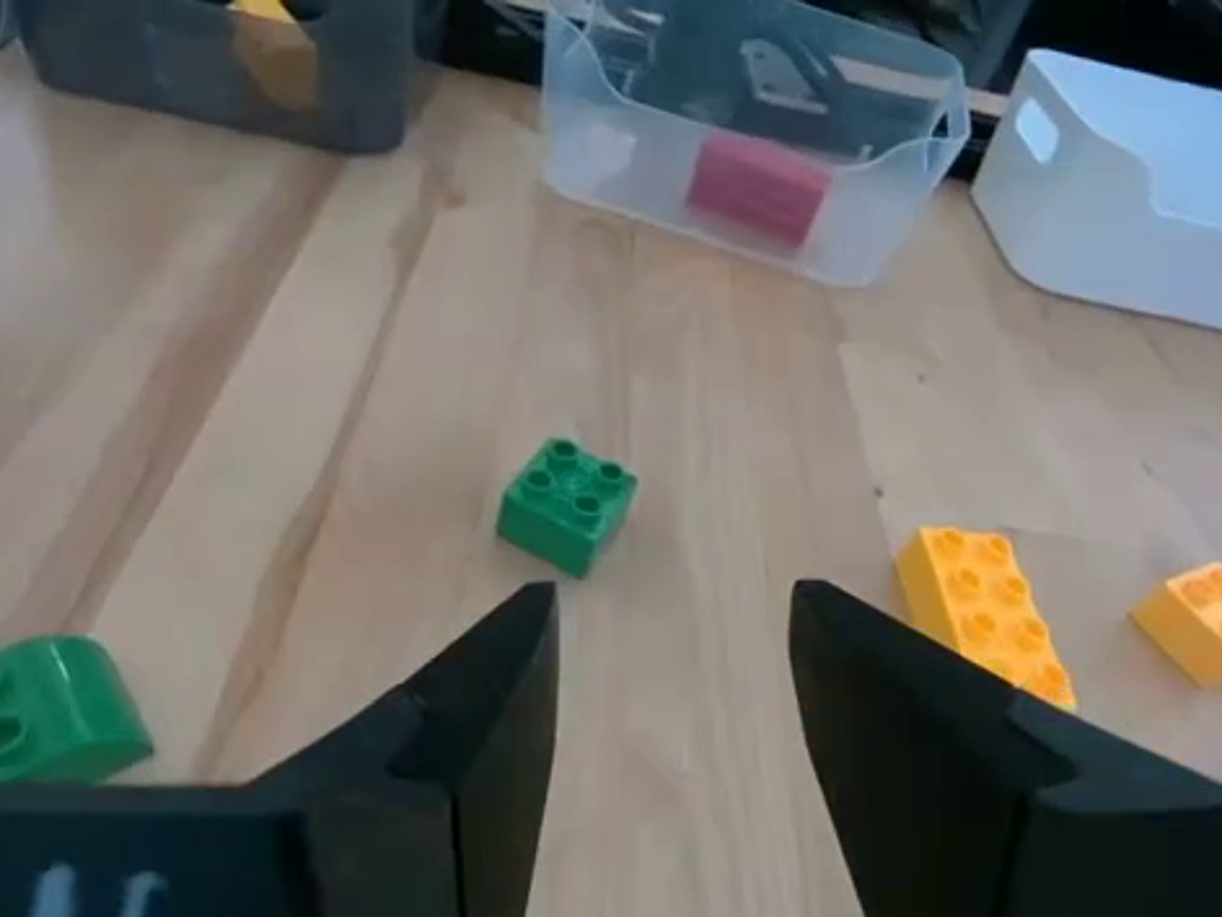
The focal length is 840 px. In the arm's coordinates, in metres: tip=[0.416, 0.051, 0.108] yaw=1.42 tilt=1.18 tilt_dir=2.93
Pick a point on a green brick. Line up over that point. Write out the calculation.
Green brick: pixel (27, 716)
Spot straight below the gripper: (569, 904)
Gap right in the picture ≈ -0.113 m
Gap up in the picture ≈ 0.020 m
Picture right, in the arm's axes = (cos(yaw), sin(yaw)) = (cos(1.42), sin(1.42)) = (0.150, 0.989)
Picture up, in the arm's axes = (-sin(yaw), cos(yaw)) = (-0.989, 0.150)
Move = gap right × picture right + gap up × picture up = -0.113 × (0.150, 0.989) + 0.020 × (-0.989, 0.150) = (-0.037, -0.109) m
Target = tip + move = (0.416, 0.051) + (-0.037, -0.109) = (0.379, -0.058) m
Length of the move = √((-0.037)² + (-0.109)²) = 0.115 m
Lined up before moving (within 0.02 m)? 0.115 ≥ 0.02, so no
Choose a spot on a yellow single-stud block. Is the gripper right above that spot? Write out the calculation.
Yellow single-stud block: pixel (1212, 622)
Spot straight below the gripper: (569, 904)
Gap right in the picture ≈ 0.194 m
Gap up in the picture ≈ 0.086 m
Picture right, in the arm's axes = (cos(yaw), sin(yaw)) = (cos(1.42), sin(1.42)) = (0.150, 0.989)
Picture up, in the arm's axes = (-sin(yaw), cos(yaw)) = (-0.989, 0.150)
Move = gap right × picture right + gap up × picture up = 0.194 × (0.150, 0.989) + 0.086 × (-0.989, 0.150) = (-0.056, 0.205) m
Target = tip + move = (0.416, 0.051) + (-0.056, 0.205) = (0.360, 0.256) m
Length of the move = √((-0.056)² + 0.205²) = 0.213 m
Lined up (within 0.02 m)? 0.213 ≥ 0.02, so no
